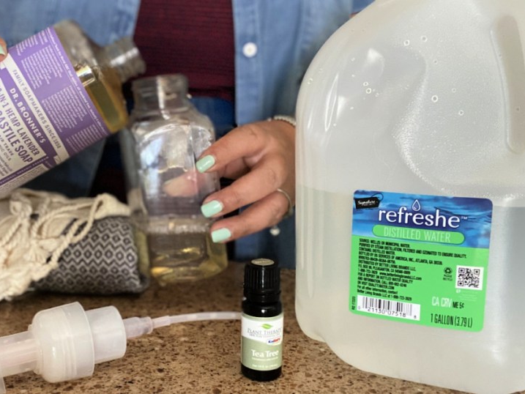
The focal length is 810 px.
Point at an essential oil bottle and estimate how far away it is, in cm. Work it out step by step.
Location: (262, 321)
Edges: (262, 259), (262, 381)
Apparent size = 381 - 259 = 122 px
Actual size: about 7.1 cm
Distance from the camera = focal length * actual size / apparent size = 810 * 7.1 / 122 = 47.1 cm
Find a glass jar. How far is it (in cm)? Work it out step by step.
Location: (170, 181)
Edges: (158, 76), (182, 280)
Apparent size = sqrt((182 - 158)^2 + (280 - 76)^2) = 205 px
Actual size: about 15.6 cm
Distance from the camera = focal length * actual size / apparent size = 810 * 15.6 / 205 = 61.6 cm
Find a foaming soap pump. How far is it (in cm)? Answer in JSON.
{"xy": [64, 343], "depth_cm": 47.5}
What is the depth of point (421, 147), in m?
0.453
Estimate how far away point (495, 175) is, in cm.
44.0
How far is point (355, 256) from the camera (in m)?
0.477
